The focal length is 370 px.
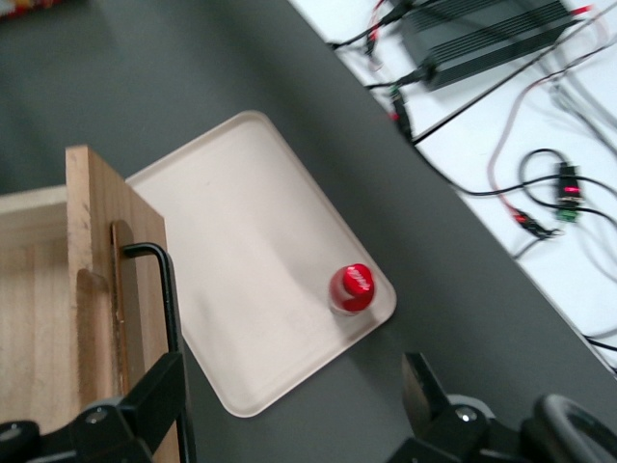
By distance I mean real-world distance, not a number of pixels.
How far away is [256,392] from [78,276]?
33.6 cm

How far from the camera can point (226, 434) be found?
47.4cm

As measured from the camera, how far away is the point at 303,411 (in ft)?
1.578

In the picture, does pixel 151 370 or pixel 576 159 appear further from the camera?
pixel 576 159

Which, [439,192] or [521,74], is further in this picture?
[521,74]

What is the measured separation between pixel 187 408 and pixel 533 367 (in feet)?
1.533

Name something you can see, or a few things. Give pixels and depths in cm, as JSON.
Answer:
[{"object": "handle", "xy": [169, 309], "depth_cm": 24.2}]

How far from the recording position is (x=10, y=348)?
0.999ft

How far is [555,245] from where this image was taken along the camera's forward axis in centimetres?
54.0

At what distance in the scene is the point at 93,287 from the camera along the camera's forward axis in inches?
8.73

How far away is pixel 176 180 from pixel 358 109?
1.008ft

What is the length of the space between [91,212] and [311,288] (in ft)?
1.112

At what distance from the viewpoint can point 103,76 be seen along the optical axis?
620 mm

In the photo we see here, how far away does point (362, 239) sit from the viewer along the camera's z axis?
21.33 inches

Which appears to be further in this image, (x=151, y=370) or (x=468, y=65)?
(x=468, y=65)

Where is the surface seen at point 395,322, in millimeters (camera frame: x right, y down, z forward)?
(114, 125, 510)

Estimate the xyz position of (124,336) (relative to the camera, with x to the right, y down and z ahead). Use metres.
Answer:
(-0.115, 0.064, 0.226)

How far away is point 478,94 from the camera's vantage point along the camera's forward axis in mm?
610
